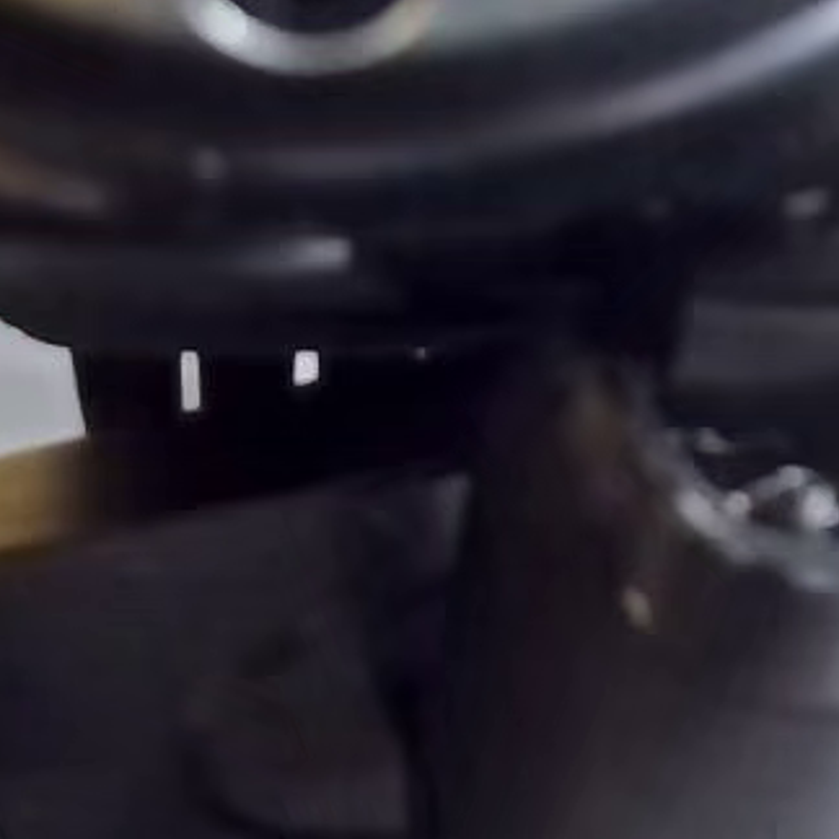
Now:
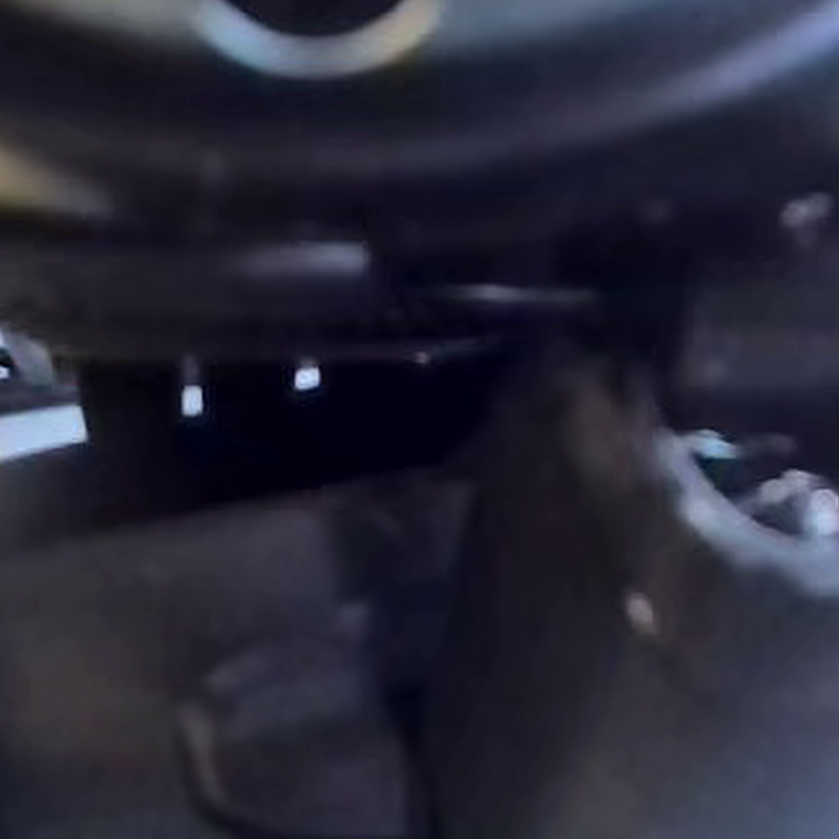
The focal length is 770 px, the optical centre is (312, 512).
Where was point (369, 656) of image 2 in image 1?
moved
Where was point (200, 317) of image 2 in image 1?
on the gripper
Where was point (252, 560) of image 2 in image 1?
moved
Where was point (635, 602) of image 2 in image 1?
on the gripper
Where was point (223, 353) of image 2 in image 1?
on the gripper
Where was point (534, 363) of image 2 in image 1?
on the gripper
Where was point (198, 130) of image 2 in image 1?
on the gripper
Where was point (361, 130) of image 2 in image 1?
on the gripper
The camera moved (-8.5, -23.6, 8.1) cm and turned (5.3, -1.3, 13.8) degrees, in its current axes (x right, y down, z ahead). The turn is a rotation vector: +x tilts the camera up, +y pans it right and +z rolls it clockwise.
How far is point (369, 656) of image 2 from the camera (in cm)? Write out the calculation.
Same point in image 1: it moved, so can't triangulate
Depth ≈ 11.4 cm
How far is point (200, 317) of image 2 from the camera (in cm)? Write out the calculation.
Same point in image 1: it moves with the camera, so can't triangulate
Depth ≈ 6.1 cm
